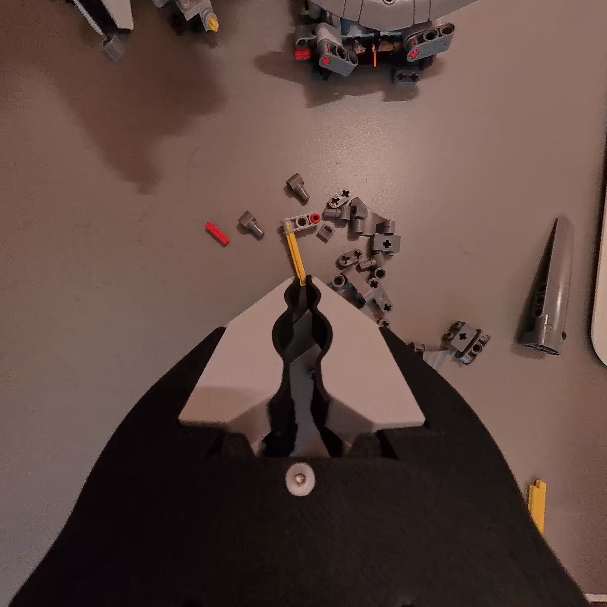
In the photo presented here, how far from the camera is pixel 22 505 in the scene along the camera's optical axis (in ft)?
0.490

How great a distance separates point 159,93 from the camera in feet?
0.484

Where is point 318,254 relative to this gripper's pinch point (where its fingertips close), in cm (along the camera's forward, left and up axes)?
(0.4, -0.9, 1.5)

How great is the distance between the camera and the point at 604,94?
6.44 inches

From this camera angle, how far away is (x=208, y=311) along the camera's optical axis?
0.504ft

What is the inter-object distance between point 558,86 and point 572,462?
24.5 centimetres

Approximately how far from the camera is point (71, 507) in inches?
5.96

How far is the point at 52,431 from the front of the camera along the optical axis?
0.149 m

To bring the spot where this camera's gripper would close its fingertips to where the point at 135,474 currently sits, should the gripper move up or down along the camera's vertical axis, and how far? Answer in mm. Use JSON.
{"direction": "down", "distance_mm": 51}

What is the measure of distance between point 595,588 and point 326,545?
0.930 ft

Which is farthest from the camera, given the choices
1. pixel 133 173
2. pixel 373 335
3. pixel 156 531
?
pixel 133 173

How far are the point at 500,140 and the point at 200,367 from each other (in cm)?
21.5

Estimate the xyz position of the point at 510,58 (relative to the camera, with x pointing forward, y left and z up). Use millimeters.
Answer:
(160, -130, 153)

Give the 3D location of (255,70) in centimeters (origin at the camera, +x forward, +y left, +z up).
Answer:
(15.1, 2.8, 13.8)

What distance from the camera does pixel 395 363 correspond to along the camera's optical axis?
80 millimetres

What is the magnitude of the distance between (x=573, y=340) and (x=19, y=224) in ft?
1.140

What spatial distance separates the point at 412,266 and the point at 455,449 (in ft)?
0.399

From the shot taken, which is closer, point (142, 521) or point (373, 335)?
point (142, 521)

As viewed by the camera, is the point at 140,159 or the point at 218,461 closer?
the point at 218,461

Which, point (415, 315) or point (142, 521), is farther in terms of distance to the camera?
point (415, 315)

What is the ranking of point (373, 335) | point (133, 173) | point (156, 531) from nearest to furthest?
point (156, 531), point (373, 335), point (133, 173)

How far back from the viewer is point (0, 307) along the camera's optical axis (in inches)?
5.73

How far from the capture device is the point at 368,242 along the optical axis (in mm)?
158

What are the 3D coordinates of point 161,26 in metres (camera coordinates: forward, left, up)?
(0.146, 0.082, 0.159)

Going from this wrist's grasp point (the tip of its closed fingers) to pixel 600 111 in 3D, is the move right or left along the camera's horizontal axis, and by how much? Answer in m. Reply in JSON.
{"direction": "right", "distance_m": 0.191}

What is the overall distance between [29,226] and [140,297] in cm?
7.2

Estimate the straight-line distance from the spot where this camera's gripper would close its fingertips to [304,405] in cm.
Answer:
7.9
